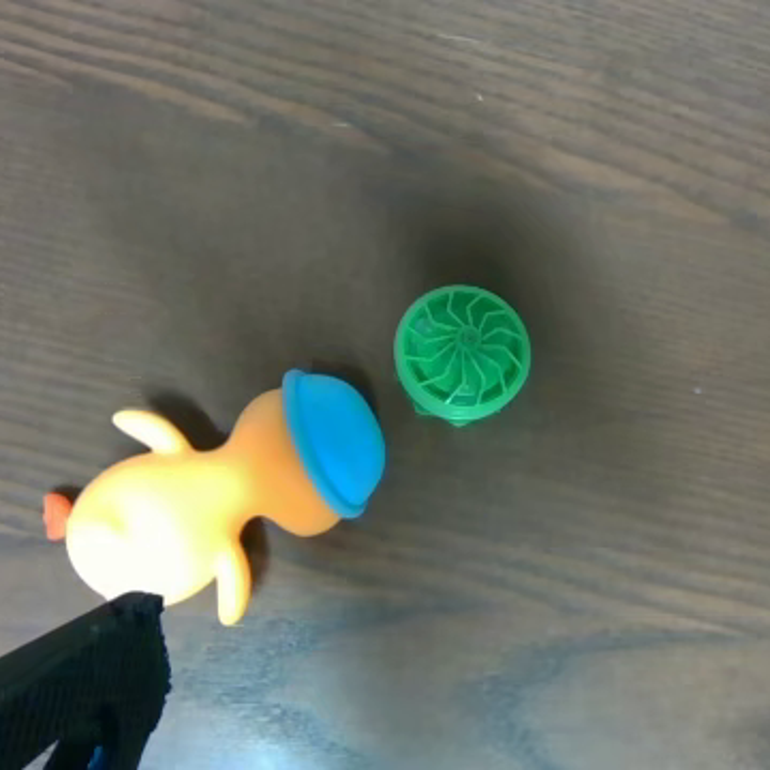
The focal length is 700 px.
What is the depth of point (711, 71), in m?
0.345
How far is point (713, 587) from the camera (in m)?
0.281
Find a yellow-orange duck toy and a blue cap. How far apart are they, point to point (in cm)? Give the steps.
Yellow-orange duck toy: pixel (152, 522), depth ≈ 21.0 cm
Blue cap: pixel (334, 426), depth ≈ 22.9 cm
Offset across the image ≈ 5.8 cm
Depth offset = 22.9 - 21.0 = 1.9 cm
Straight-line distance = sqrt(offset across the image^2 + depth offset^2) = sqrt(5.8^2 + 1.9^2) = 6.1 cm
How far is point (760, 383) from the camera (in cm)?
30.8
